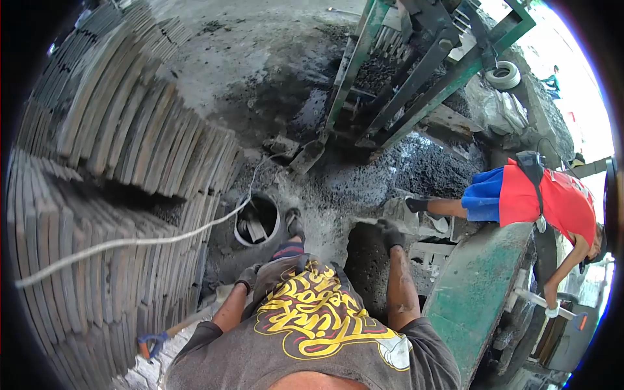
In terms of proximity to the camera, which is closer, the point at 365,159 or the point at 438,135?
the point at 438,135

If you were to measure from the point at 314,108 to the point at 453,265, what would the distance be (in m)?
1.651

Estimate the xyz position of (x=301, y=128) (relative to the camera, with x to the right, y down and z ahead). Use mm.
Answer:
(-98, -656, 1584)

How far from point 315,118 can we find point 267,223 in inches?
38.80

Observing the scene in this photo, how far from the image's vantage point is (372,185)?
5.084 feet

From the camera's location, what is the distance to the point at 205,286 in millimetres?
1231

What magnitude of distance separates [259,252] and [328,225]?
1.748 ft

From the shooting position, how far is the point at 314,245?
138.4cm

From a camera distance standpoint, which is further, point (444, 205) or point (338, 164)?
point (338, 164)

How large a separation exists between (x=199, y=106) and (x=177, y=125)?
1.353 meters

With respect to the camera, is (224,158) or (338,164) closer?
(224,158)

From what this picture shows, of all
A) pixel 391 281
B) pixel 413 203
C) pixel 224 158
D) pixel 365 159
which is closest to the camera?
pixel 391 281

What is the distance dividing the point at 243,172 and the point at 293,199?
0.408 metres

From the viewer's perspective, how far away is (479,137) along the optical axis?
1.855 m

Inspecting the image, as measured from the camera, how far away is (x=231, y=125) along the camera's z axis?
4.772ft

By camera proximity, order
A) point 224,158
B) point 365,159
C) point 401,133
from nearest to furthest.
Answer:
point 224,158, point 401,133, point 365,159

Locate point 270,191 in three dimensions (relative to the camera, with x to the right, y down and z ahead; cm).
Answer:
(-29.9, -10.6, 138.2)

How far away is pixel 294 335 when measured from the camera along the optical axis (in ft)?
0.738

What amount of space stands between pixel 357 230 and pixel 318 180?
65.9cm

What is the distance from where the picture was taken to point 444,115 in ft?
2.712

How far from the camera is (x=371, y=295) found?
1.767m

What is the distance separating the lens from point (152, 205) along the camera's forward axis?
64.4cm

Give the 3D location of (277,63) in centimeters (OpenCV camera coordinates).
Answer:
(-35.9, -144.1, 160.8)
